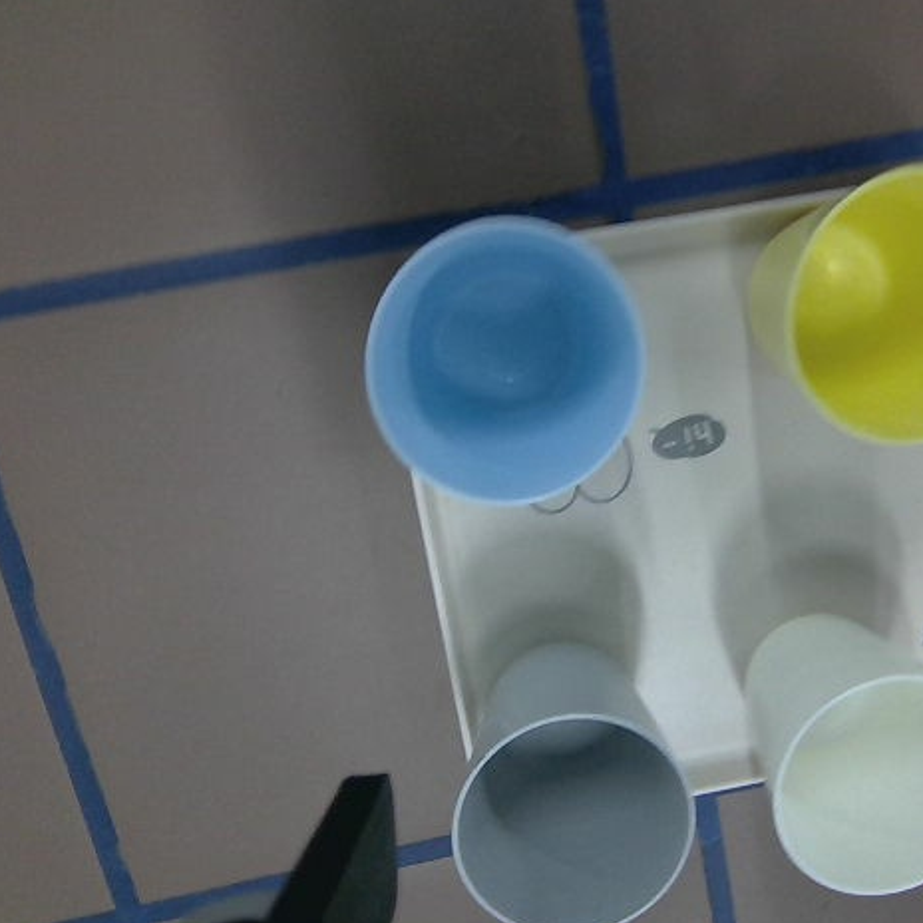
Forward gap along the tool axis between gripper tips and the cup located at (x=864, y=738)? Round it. 0.19m or so.
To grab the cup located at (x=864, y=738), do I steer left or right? Right, that's it.
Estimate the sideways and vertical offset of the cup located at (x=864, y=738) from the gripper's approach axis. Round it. It's 0.09m right and 0.07m down in the gripper's frame.
